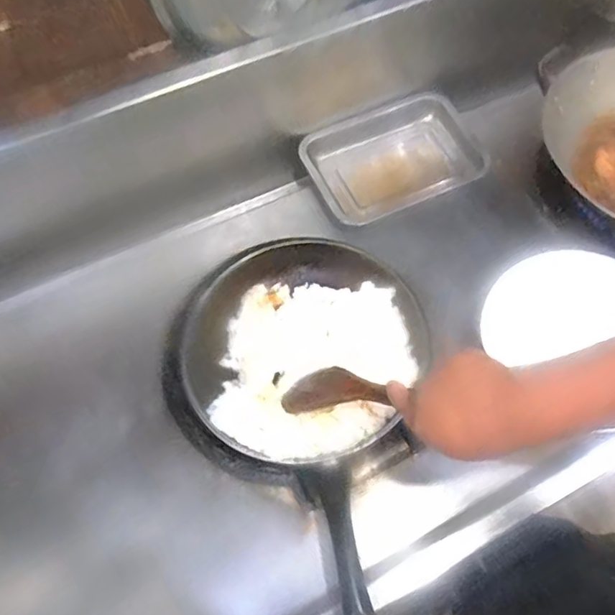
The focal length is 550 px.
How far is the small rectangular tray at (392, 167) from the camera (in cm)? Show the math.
Opposite edges: (315, 187), (464, 128)
Actual size ≈ 25.4 cm
Size in pixels = √((464 - 315)² + (187 - 128)²) = 160 px
Distance = focal length × actual size / size in pixels = 550 × 25.4 / 160 = 87.3 cm
